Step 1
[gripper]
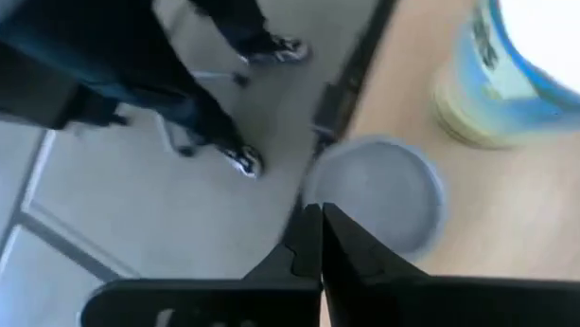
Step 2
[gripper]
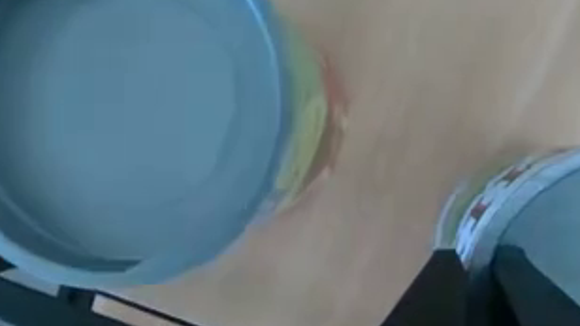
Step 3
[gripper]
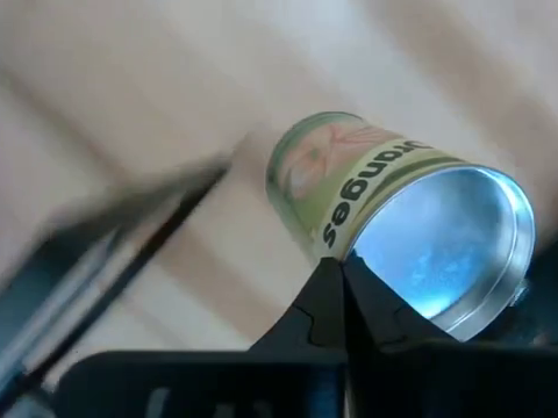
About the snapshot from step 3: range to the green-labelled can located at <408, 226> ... 0.12 m.
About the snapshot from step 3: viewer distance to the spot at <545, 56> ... 0.24 m.
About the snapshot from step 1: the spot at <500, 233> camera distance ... 0.16 m.
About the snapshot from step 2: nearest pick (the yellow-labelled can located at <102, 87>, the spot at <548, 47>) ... The yellow-labelled can located at <102, 87>.
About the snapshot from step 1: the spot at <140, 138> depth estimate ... 1.21 m.
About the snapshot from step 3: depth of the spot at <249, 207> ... 0.27 m.
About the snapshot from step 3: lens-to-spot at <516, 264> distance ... 0.13 m.
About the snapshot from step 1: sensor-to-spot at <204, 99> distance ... 0.73 m.
